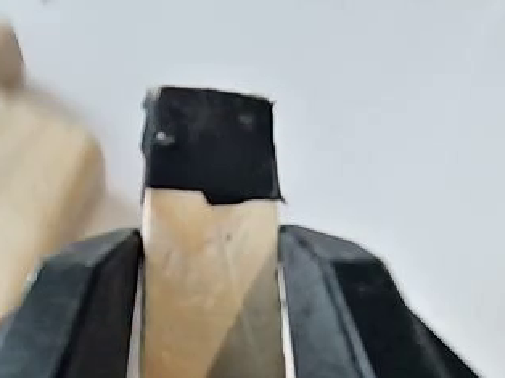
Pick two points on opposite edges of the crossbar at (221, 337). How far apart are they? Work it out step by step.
True span: about 2.7 cm
Endpoints: (143, 337), (280, 337)
Apparent span = 280 - 143 = 137 px
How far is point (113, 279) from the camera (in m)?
0.086
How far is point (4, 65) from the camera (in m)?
0.165
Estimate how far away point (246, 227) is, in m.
0.105
